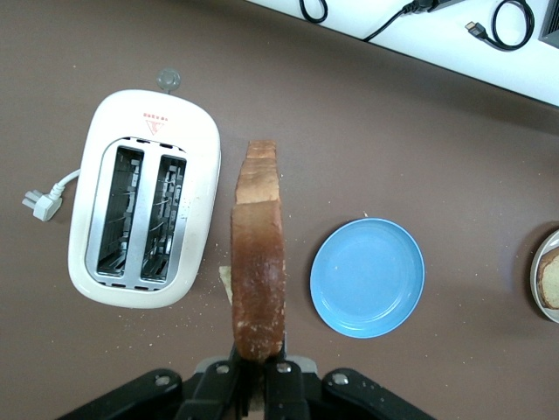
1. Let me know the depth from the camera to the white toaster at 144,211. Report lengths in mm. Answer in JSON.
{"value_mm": 338}
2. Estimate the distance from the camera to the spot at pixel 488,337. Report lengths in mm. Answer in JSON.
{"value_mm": 638}
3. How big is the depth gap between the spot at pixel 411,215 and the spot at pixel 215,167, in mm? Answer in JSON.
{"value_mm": 229}
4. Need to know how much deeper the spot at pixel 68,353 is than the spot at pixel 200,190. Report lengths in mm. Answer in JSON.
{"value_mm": 139}
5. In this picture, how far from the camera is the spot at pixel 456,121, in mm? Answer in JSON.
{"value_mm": 584}
